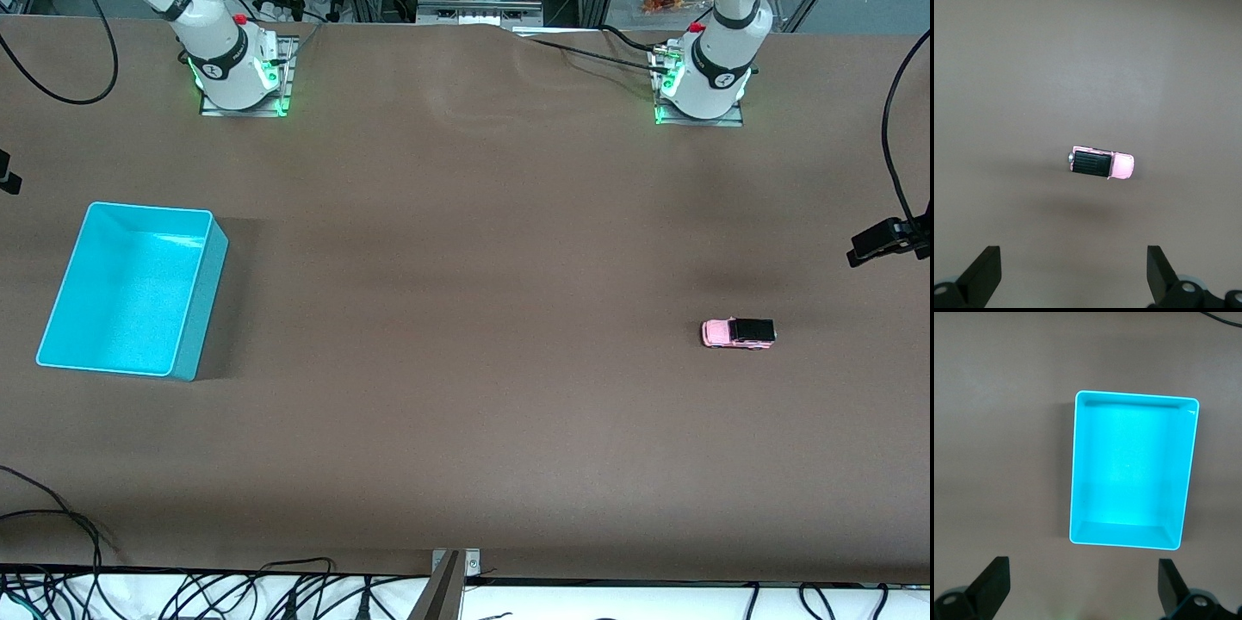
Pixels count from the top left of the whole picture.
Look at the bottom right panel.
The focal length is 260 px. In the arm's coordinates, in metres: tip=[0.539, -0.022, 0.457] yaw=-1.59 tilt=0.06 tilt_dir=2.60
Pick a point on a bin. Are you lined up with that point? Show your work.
Bin: pixel (1134, 395)
Spot straight below the gripper: (1102, 462)
Offset right in the picture: about 0.065 m
Offset up in the picture: about 0.145 m
Picture right, in the arm's axes = (cos(yaw), sin(yaw)) = (cos(-1.59), sin(-1.59)) = (-0.019, -1.000)
Picture up, in the arm's axes = (-sin(yaw), cos(yaw)) = (1.000, -0.019)
Move = offset right * picture right + offset up * picture up = 0.065 * (-0.019, -1.000) + 0.145 * (1.000, -0.019) = (0.144, -0.068) m
Goal = tip + move = (0.539, -0.022) + (0.144, -0.068) = (0.683, -0.090) m
Distance to move = sqrt(0.144^2 + (-0.068)^2) = 0.159 m
Lined up (within 0.02 m)? 0.159 >= 0.02, so no
